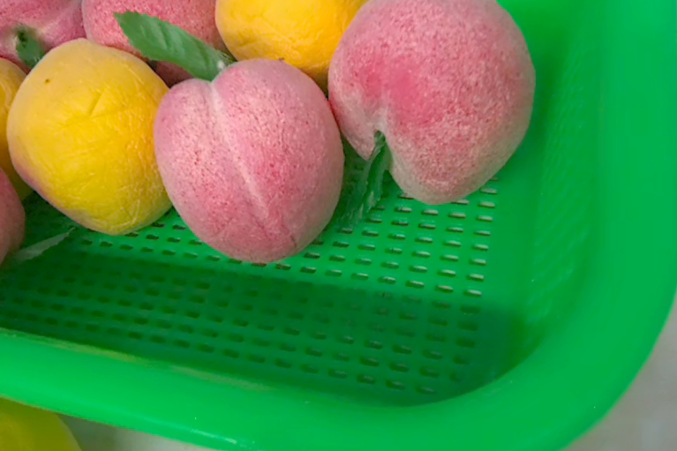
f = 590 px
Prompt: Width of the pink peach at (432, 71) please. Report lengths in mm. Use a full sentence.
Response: Side to side, the width of the pink peach at (432, 71) is about 75 mm.

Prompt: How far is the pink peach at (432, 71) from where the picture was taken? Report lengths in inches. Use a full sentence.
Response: From the lens, the pink peach at (432, 71) is about 8.2 in away.

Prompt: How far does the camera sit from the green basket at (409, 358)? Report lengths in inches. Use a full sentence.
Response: The z-distance from the camera to the green basket at (409, 358) is 9.2 in.

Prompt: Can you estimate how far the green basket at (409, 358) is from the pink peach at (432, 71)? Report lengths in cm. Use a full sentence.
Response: A straight line from the pink peach at (432, 71) to the green basket at (409, 358) would be 10.0 cm long.

